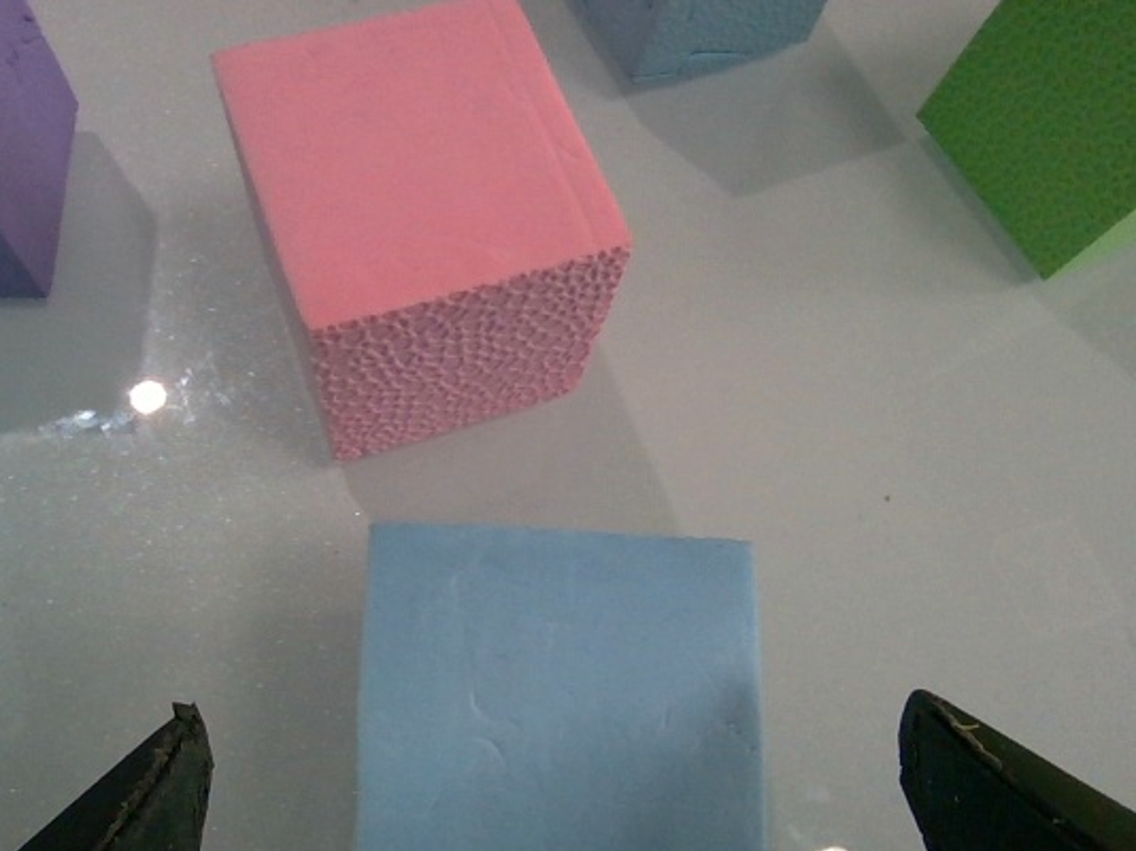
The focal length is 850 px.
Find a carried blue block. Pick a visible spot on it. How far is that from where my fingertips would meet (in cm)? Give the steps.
Where the fingertips would meet: at (530, 701), depth ~ 10.2 cm
Carried blue block: at (656, 37), depth ~ 22.0 cm
Forward = object depth - fingertip depth = 22.0 - 10.2 = 11.8 cm
Right of the fingertips ~ 4.4 cm
Down from the fingertips ~ -14.8 cm
Straight-line distance = sqrt(forward**2 + right**2 + down**2) = sqrt(11.8**2 + 4.4**2 + (-14.8)**2) = 19.4 cm
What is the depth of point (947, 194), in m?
0.234
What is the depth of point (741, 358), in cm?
21.4
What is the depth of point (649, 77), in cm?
23.6
